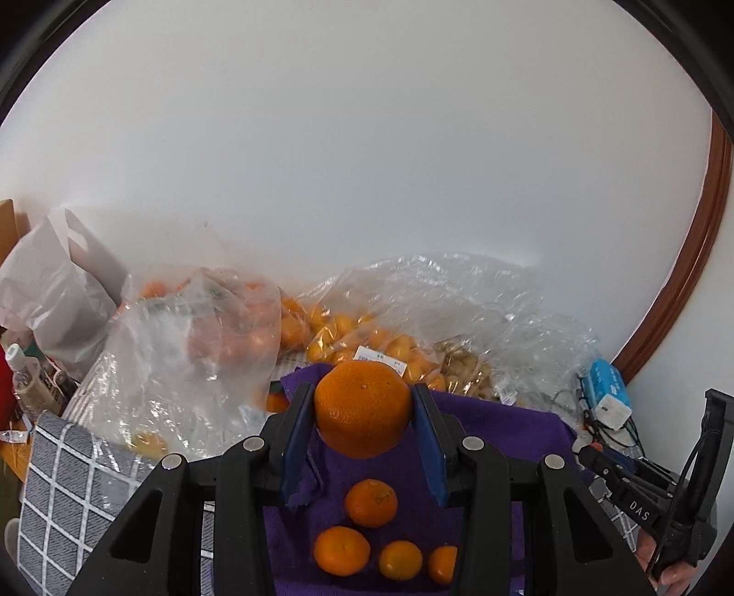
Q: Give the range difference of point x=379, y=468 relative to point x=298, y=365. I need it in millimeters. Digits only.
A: -74
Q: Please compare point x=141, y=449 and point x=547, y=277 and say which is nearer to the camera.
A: point x=141, y=449
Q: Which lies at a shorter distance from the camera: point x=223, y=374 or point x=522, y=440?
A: point x=223, y=374
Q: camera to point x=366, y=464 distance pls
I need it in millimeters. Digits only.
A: 228
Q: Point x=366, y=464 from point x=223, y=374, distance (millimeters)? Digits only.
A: 148
